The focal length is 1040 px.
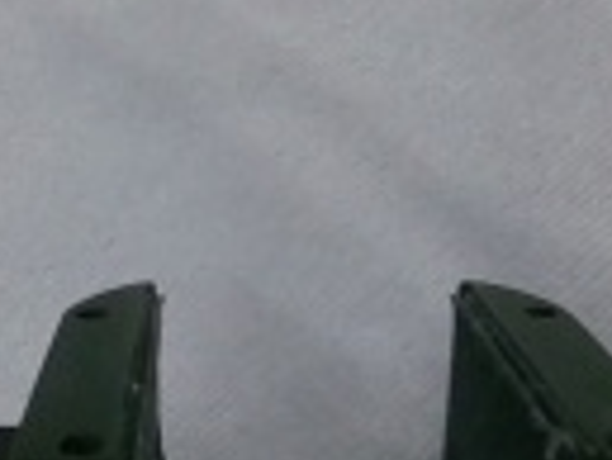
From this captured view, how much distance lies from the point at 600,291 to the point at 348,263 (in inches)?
1.37

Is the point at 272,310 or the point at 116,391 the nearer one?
the point at 116,391

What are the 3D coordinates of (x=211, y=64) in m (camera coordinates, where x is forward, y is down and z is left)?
(0.178, -0.028, 0.017)

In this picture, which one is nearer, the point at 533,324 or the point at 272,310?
the point at 533,324

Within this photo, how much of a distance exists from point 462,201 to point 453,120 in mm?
15

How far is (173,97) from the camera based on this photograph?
6.89 inches

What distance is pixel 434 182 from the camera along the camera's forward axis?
0.514 feet

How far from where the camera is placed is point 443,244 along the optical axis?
15.1 cm

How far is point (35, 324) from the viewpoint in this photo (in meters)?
0.154

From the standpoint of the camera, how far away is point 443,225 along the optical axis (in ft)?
0.500

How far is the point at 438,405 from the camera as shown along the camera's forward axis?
137 mm

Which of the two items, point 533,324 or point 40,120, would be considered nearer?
point 533,324

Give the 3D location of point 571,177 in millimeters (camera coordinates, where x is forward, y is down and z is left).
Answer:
(153, -7, -38)

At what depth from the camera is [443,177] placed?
0.157 meters

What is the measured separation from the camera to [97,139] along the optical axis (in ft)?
0.566

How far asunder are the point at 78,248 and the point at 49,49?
4.5 cm

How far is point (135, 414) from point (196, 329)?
2.67 inches

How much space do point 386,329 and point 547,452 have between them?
0.066 metres

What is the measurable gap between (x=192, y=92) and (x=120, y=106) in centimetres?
1.3

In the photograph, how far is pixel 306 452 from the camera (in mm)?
136

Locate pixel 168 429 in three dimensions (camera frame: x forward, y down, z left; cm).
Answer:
(14.1, 2.8, 1.9)
